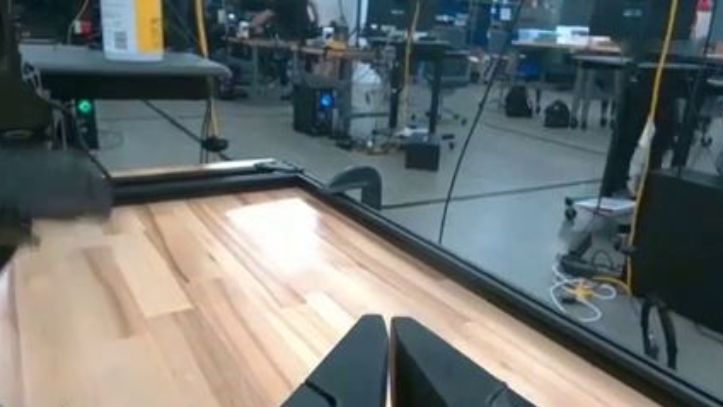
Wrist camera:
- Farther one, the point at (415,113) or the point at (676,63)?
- It would be the point at (415,113).
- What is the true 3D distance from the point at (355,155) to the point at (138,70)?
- The distance is about 3.13m.
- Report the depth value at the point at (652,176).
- Depth: 2.22m.
